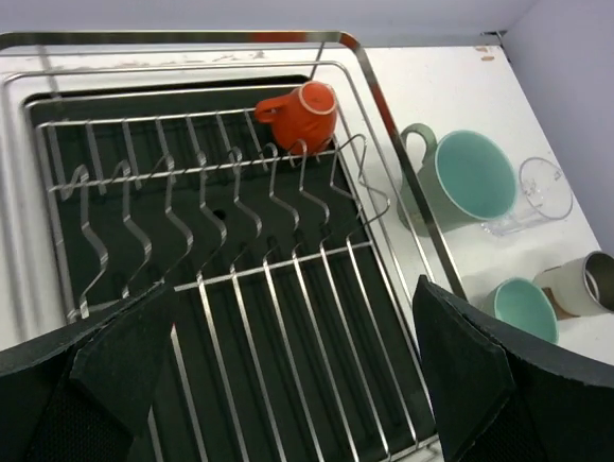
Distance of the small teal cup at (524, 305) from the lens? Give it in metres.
0.491 metres
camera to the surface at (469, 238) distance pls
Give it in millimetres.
545 millimetres
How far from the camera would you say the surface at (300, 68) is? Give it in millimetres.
549 millimetres
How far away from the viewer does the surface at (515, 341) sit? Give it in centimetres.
8.6 centimetres
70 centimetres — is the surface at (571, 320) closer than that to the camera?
Yes
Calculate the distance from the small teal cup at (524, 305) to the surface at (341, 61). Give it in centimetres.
40.2 centimetres
